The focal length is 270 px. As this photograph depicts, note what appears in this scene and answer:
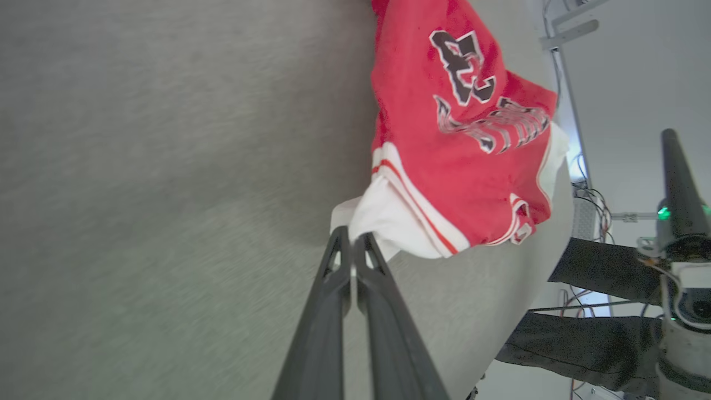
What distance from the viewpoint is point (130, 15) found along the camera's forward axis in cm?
14.9

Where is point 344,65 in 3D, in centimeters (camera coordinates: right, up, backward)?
(-0.7, 10.3, -21.8)

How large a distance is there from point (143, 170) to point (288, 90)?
0.102 meters

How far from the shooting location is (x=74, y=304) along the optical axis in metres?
0.125

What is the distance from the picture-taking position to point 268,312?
0.171 meters

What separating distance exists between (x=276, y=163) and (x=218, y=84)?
59mm

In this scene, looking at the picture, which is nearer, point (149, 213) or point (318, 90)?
point (149, 213)

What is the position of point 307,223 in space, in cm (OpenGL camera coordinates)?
(-3.1, -2.0, -18.8)

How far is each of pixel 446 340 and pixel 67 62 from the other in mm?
350

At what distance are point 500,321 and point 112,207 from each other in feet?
1.294

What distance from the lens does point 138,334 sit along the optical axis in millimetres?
137

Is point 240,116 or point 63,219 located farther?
point 240,116

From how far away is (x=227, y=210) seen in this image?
16.3cm

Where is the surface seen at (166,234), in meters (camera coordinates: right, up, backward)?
(-0.101, -0.022, -0.147)

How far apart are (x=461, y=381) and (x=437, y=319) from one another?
97mm

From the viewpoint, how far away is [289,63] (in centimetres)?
19.4

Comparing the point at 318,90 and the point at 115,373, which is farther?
the point at 318,90

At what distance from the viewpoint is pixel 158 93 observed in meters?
0.151

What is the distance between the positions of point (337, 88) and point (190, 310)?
177mm

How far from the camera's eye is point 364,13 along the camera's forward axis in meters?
0.232

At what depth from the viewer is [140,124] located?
0.146 meters
